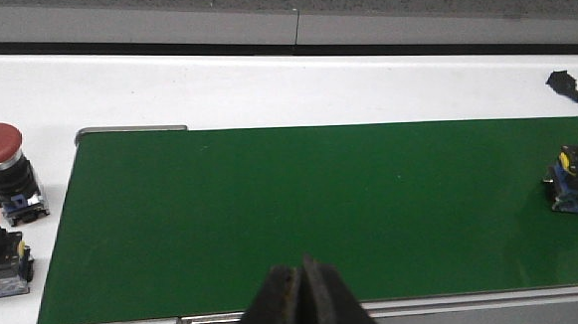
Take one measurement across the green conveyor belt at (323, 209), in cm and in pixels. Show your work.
True size ≈ 32.7 cm
Edge pixels: (59, 231), (542, 192)
Size in the image = √((542 − 59)² + (231 − 192)²) = 485 px
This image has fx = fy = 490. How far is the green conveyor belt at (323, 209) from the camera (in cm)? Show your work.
Depth = focal length × true size / size in the image = 490 × 32.7 / 485 = 33.0 cm
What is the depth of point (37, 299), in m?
0.344
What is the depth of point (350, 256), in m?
0.307
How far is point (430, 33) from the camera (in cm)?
54.9
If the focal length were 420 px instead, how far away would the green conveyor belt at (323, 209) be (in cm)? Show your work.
Depth = focal length × true size / size in the image = 420 × 32.7 / 485 = 28.3 cm
